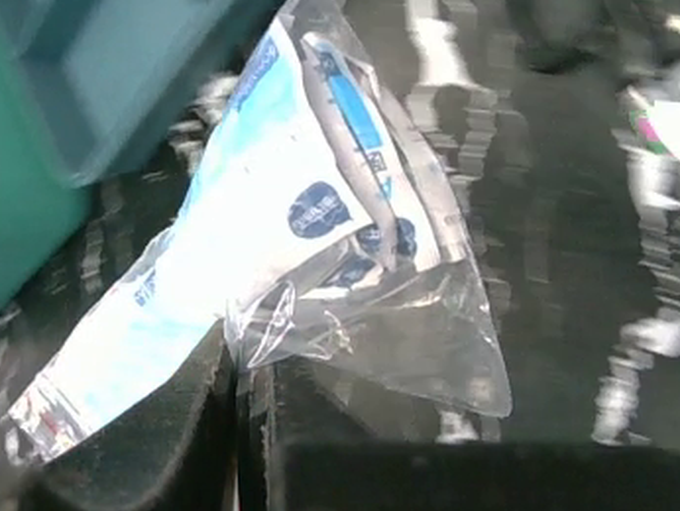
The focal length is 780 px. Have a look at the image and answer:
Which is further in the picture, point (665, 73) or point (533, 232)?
point (533, 232)

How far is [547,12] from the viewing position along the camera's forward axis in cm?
20.6

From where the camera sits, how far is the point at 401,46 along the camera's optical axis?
0.237 metres

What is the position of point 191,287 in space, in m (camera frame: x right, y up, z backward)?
(-0.029, -0.006, -0.148)

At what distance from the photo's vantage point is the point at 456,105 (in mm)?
228

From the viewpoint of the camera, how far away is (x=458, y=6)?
223 millimetres

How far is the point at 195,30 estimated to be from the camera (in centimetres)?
25.3

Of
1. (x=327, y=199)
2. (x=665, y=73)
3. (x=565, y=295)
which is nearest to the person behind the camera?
(x=327, y=199)

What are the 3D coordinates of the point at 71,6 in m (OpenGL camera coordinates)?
(-0.115, 0.107, -0.322)

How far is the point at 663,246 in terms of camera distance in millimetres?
198

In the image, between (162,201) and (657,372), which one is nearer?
(657,372)

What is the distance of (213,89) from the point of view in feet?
0.952

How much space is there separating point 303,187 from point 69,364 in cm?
8.1

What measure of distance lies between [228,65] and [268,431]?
0.719 ft

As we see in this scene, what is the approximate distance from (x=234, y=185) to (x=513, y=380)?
124mm

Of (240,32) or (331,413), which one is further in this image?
(240,32)

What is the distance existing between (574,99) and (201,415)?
0.495 feet

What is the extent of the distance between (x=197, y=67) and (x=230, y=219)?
0.148 meters

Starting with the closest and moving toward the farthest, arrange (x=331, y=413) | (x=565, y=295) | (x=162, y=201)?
(x=331, y=413), (x=565, y=295), (x=162, y=201)

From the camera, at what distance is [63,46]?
0.341m

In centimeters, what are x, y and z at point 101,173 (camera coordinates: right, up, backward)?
(-9.5, 3.2, -30.1)

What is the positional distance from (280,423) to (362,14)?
183mm

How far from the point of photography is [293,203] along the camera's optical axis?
5.07 inches
